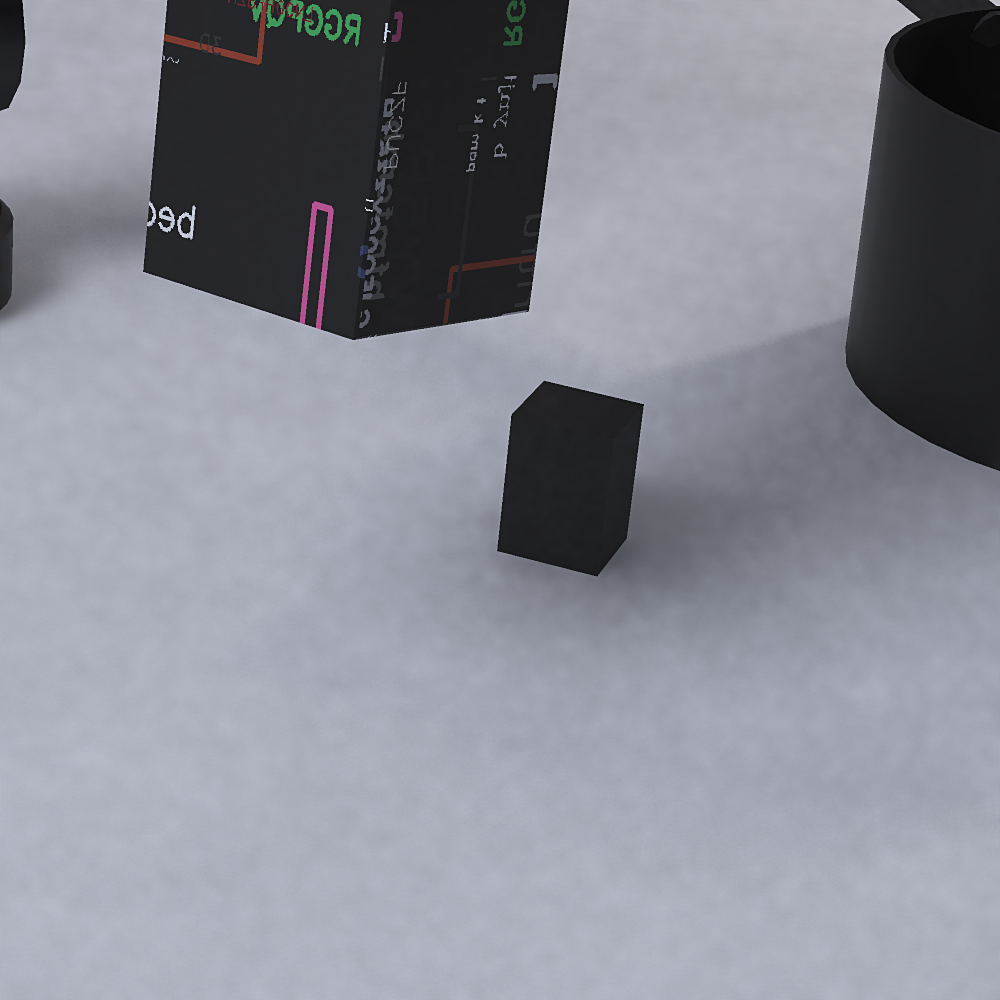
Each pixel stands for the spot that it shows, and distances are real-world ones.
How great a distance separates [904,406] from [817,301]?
113 millimetres

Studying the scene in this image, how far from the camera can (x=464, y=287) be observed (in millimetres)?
686

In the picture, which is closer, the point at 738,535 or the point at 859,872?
the point at 859,872

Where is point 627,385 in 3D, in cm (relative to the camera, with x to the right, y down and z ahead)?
(4.5, -4.1, 99.8)

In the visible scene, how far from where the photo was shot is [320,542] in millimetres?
867

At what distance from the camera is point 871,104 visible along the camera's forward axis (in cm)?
132.0

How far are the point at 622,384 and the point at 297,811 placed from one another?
12.19 inches

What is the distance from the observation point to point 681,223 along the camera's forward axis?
1.151 metres

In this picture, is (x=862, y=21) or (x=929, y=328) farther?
(x=862, y=21)

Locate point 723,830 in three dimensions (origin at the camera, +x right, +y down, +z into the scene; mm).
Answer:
(59, 87, 741)

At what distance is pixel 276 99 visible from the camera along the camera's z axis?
0.664m

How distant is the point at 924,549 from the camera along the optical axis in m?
0.902

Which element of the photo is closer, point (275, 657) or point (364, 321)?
point (364, 321)

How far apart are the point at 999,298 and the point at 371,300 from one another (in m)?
0.342

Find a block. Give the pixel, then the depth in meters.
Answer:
(569, 477), 0.854 meters

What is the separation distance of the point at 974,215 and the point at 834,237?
0.715 feet

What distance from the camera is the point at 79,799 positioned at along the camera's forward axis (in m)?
0.725

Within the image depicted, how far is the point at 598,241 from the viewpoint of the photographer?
44.24 inches
